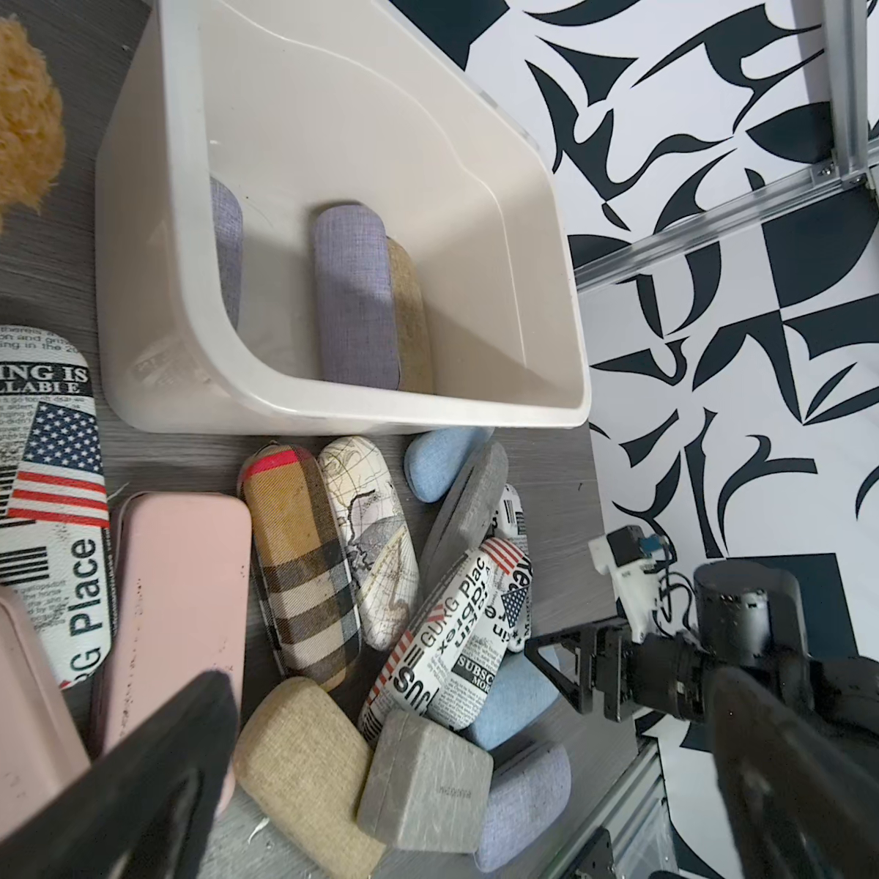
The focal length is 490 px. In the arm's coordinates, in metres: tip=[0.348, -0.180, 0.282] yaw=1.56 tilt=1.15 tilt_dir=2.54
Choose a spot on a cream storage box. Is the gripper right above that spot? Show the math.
Cream storage box: pixel (168, 228)
Going straight down, the gripper lands at: (79, 666)
Gap right in the picture ≈ -0.043 m (measured in the arm's xy plane; from this camera angle, the point appears right of the landing spot)
Gap up in the picture ≈ 0.134 m
Picture right, in the arm's axes = (cos(yaw), sin(yaw)) = (cos(1.56), sin(1.56)) = (0.011, 1.000)
Picture up, in the arm's axes = (-sin(yaw), cos(yaw)) = (-1.000, 0.011)
Move = gap right × picture right + gap up × picture up = -0.043 × (0.011, 1.000) + 0.134 × (-1.000, 0.011) = (-0.134, -0.042) m
Target = tip + move = (0.348, -0.180) + (-0.134, -0.042) = (0.214, -0.222) m
Distance to move = √((-0.134)² + (-0.042)²) = 0.140 m
Lined up (within 0.02 m)? 0.140 ≥ 0.02, so no
